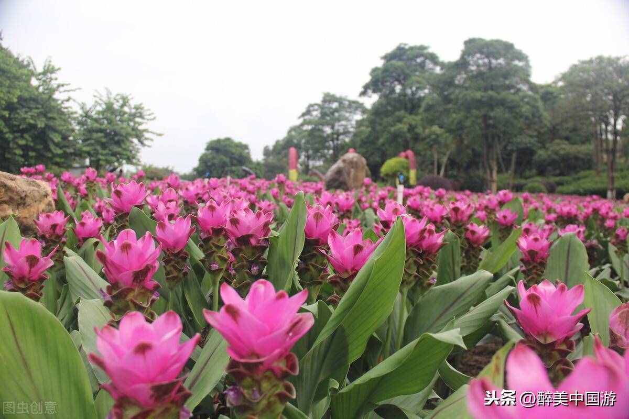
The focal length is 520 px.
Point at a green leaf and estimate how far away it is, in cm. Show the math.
Position in the image: (355, 316)
Endpoints: (298, 406), (402, 225)
Apparent size = √((402 - 298)² + (406 - 225)²) = 209 px
Physical size ≈ 21.8 cm
Depth = focal length × physical size / apparent size = 520 × 21.8 / 209 = 54.2 cm
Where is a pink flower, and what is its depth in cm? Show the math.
Position in the image: (260, 322)
Endpoints: (205, 318), (312, 323)
Apparent size = √((312 - 205)² + (323 - 318)²) = 107 px
Physical size ≈ 9.9 cm
Depth = focal length × physical size / apparent size = 520 × 9.9 / 107 = 48.1 cm
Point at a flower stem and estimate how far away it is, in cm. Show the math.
Position in the image: (401, 319)
Endpoints: (397, 350), (405, 286)
Apparent size = √((405 - 397)² + (350 - 286)²) = 64 px
Physical size ≈ 7.4 cm
Depth = focal length × physical size / apparent size = 520 × 7.4 / 64 = 60.1 cm
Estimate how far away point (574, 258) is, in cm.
66.7
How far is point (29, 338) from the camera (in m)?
0.50
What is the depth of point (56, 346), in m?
0.51
